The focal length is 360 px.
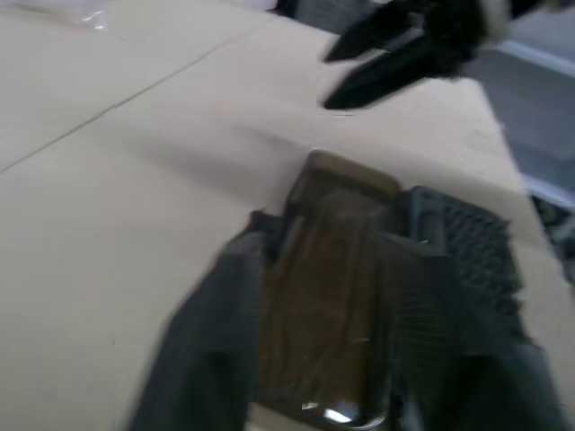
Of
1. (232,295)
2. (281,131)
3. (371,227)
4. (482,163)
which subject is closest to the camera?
(232,295)

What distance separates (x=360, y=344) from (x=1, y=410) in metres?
0.152

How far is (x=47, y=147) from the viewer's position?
0.238 meters

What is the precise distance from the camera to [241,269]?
0.251 feet

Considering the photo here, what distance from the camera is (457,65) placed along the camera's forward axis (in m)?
0.194

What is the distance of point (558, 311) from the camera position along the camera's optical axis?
24.6 cm

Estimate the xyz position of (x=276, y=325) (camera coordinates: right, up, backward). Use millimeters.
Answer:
(-6, -54, -178)

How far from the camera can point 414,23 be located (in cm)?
20.8

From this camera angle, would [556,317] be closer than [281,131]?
Yes

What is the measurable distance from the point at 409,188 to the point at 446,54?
5.41 inches

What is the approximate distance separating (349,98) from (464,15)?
72 millimetres

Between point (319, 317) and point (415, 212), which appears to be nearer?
point (319, 317)

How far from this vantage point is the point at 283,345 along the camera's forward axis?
17.1 centimetres

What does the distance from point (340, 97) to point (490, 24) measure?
0.281ft

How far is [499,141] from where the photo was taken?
0.465 metres

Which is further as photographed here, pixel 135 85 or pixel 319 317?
pixel 135 85

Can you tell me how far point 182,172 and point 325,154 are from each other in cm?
11.9

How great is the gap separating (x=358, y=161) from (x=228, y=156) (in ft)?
0.392

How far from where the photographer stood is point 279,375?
0.159m

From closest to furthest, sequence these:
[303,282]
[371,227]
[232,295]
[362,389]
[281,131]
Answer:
[232,295] → [362,389] → [303,282] → [371,227] → [281,131]

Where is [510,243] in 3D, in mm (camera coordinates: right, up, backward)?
(169, -20, -267)

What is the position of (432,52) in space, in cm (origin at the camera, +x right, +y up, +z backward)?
(8.1, 9.3, -19.8)

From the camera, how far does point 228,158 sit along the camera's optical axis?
275 mm
